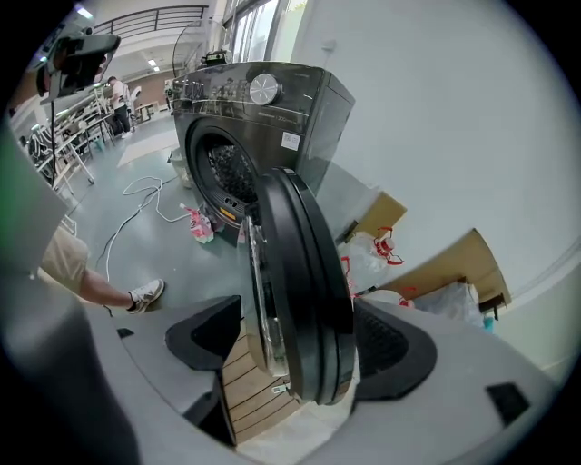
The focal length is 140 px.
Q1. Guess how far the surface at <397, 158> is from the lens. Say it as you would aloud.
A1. six hundred twenty-one millimetres

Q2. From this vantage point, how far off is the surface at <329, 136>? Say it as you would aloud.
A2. three hundred ninety-two millimetres

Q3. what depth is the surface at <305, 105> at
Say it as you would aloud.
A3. two hundred six millimetres

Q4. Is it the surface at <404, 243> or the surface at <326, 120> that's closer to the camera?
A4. the surface at <326, 120>

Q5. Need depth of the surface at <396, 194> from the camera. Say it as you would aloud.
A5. seven hundred fourteen millimetres

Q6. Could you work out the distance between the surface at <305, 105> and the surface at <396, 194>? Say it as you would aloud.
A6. seven hundred ninety-seven millimetres

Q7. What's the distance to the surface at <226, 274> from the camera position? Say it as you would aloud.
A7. seven hundred thirty-three millimetres

